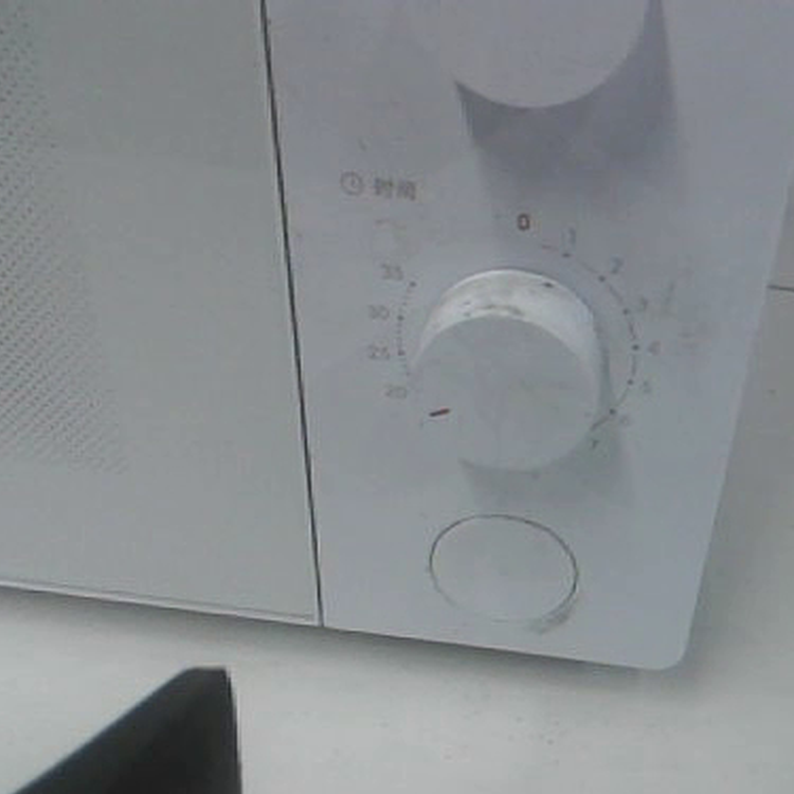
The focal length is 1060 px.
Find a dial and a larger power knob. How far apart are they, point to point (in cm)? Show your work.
Dial: pixel (511, 371), depth ~ 19.9 cm
Larger power knob: pixel (530, 53), depth ~ 16.4 cm
Gap across the image ~ 4.6 cm
Depth gap = 19.9 - 16.4 = 3.5 cm
Distance = sqrt(gap across the image**2 + depth gap**2) = sqrt(4.6**2 + 3.5**2) = 5.8 cm
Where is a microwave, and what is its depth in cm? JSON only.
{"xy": [310, 312], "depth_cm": 21.7}
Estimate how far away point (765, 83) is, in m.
0.179
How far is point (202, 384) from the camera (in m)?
0.232
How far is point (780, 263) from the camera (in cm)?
50.1
